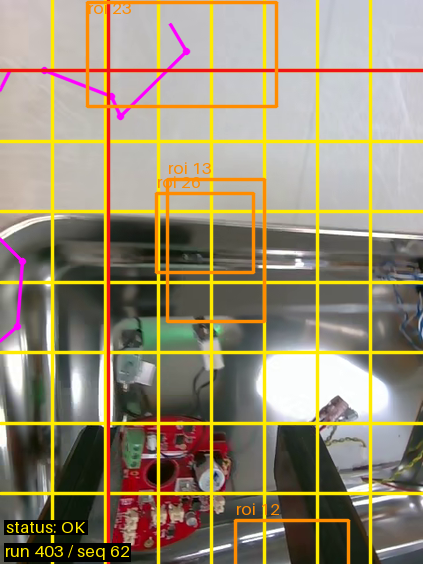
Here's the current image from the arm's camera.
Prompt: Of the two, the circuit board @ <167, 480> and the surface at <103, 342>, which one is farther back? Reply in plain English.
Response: The circuit board @ <167, 480> is deeper.

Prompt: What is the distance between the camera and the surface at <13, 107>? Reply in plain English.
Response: Roughly 5.7 inches.

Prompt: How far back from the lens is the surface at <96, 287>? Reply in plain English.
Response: Looks like 6.9 inches.

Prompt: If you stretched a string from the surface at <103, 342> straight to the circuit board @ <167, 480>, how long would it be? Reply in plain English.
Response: About 4.0 inches.

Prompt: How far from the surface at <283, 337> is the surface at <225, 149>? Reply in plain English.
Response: I get 4.6 inches.

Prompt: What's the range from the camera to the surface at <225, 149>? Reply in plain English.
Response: 6.7 inches or so.

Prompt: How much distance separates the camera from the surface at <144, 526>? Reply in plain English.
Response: 8.4 inches from the camera.

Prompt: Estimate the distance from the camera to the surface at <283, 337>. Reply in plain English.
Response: Approximately 8.5 inches.

